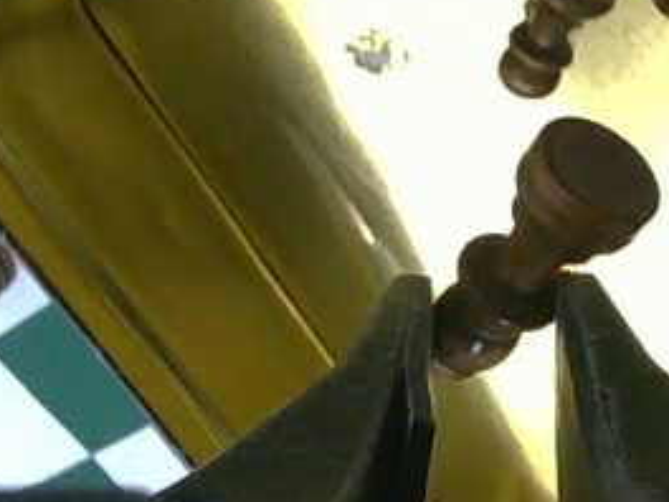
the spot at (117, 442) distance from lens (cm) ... 28
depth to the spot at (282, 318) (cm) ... 22
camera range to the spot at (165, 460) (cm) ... 28
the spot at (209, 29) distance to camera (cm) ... 20
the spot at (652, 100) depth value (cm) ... 18
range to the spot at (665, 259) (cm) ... 20
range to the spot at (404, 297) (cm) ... 13
